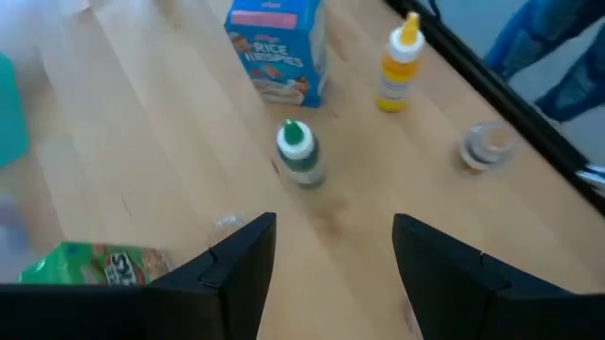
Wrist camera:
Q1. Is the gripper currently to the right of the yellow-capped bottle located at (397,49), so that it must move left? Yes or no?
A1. no

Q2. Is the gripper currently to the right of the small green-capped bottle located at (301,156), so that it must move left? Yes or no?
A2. yes

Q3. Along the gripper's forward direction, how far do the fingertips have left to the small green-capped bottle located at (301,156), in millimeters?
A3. Approximately 131 mm.

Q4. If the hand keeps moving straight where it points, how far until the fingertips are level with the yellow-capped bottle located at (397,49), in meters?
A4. 0.177 m forward.

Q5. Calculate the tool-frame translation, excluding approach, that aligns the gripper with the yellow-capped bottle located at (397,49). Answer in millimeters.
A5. 66 mm right / 66 mm up.

